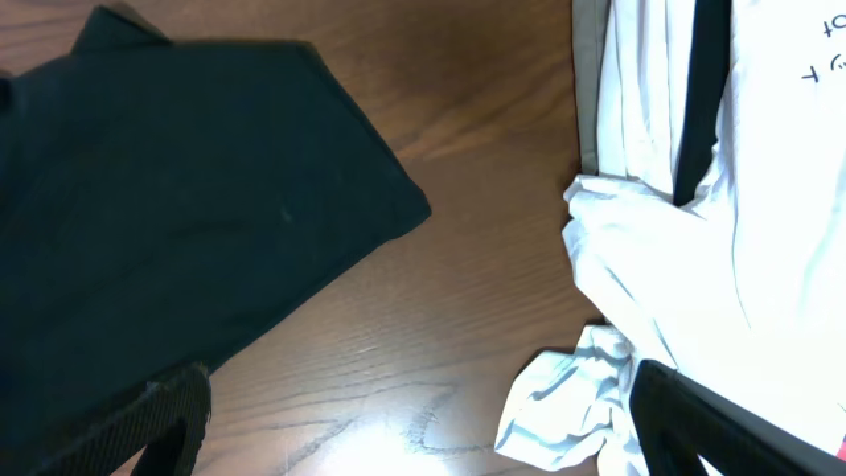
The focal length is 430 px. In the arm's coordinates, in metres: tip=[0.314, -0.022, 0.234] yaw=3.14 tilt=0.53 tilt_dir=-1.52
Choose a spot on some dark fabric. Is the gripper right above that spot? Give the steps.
Dark fabric: pixel (206, 184)
Spot straight below the gripper: (431, 311)
Error right in the image ≈ -0.184 m
Error up in the image ≈ 0.102 m
Image right, in the arm's axes = (cos(yaw), sin(yaw)) = (cos(3.14), sin(3.14)) = (-1.000, 0.002)
Image up, in the arm's axes = (-sin(yaw), cos(yaw)) = (-0.002, -1.000)
Move = error right × image right + error up × image up = -0.184 × (-1.000, 0.002) + 0.102 × (-0.002, -1.000) = (0.184, -0.102) m
Goal = tip + move = (0.314, -0.022) + (0.184, -0.102) = (0.498, -0.124) m
Length of the move = √(0.184² + (-0.102)²) = 0.210 m
Lined up (within 0.02 m)? 0.210 ≥ 0.02, so no
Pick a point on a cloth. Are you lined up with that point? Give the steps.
Cloth: pixel (711, 278)
Spot straight below the gripper: (431, 311)
Error right in the image ≈ 0.190 m
Error up in the image ≈ 0.025 m
Image right, in the arm's axes = (cos(yaw), sin(yaw)) = (cos(3.14), sin(3.14)) = (-1.000, 0.002)
Image up, in the arm's axes = (-sin(yaw), cos(yaw)) = (-0.002, -1.000)
Move = error right × image right + error up × image up = 0.190 × (-1.000, 0.002) + 0.025 × (-0.002, -1.000) = (-0.190, -0.025) m
Goal = tip + move = (0.314, -0.022) + (-0.190, -0.025) = (0.124, -0.047) m
Length of the move = √((-0.190)² + (-0.025)²) = 0.192 m
Lined up (within 0.02 m)? 0.192 ≥ 0.02, so no
